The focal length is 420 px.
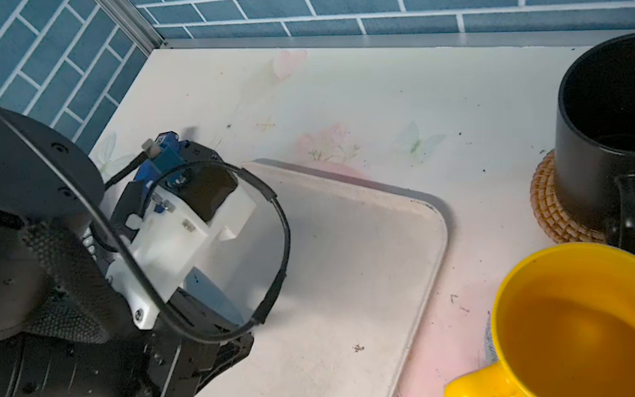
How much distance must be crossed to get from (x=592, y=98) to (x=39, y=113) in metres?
0.730

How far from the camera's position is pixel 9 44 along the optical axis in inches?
24.17

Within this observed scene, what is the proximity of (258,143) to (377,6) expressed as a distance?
0.679 ft

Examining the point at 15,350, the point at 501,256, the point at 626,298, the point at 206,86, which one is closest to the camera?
the point at 15,350

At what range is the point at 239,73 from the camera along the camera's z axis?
59.9 cm

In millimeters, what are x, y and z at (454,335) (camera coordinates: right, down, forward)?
(104, 98, 325)

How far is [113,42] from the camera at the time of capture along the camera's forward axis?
2.432 feet

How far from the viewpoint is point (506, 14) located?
448mm

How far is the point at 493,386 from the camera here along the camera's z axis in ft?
0.727

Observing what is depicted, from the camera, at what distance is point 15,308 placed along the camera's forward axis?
0.146 metres

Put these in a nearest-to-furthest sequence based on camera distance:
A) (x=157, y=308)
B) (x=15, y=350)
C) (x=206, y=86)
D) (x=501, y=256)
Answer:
(x=15, y=350), (x=157, y=308), (x=501, y=256), (x=206, y=86)

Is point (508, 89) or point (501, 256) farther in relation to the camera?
point (508, 89)

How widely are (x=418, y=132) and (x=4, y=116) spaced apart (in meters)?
0.351

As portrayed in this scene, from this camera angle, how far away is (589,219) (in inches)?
11.97

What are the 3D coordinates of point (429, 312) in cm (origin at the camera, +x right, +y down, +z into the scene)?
(8.9, 8.5, 34.1)

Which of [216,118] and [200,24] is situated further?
[200,24]

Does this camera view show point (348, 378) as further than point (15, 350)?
Yes

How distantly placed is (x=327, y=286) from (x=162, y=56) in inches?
20.70

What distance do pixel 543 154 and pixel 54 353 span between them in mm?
368

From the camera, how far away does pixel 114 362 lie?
202 mm

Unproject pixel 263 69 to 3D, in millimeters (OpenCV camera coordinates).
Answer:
(-74, -162, 578)

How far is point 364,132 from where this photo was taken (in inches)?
17.83

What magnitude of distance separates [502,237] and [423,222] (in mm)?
64
